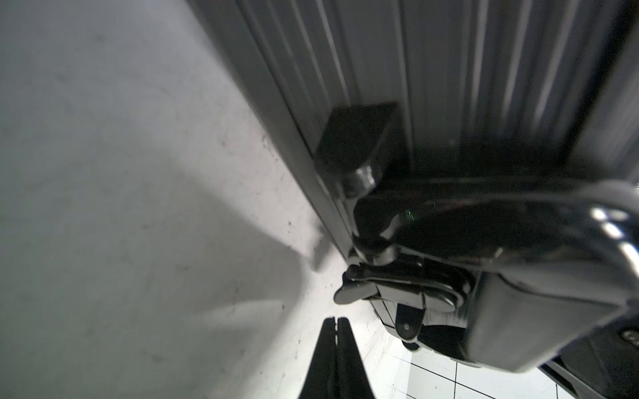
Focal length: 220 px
| distance from camera to the spot at pixel 419,84 | 1.6 inches. |
| distance from camera to the spot at pixel 317,276 | 4.7 inches. |
| distance from camera to the spot at pixel 427,292 | 3.4 inches. |
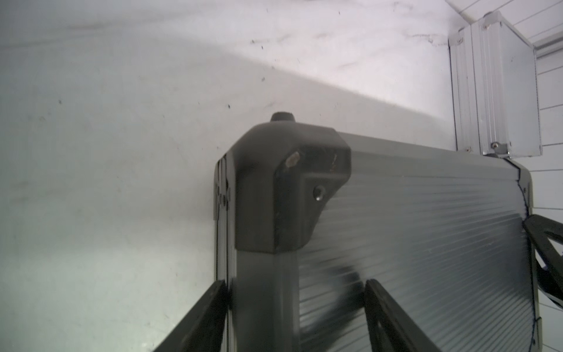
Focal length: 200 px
| distance from camera to the spot at pixel 170,200 | 5.4 inches. |
| distance from camera to the spot at pixel 482,221 | 6.4 inches. |
| distance from camera to the spot at pixel 177,209 | 5.4 inches. |
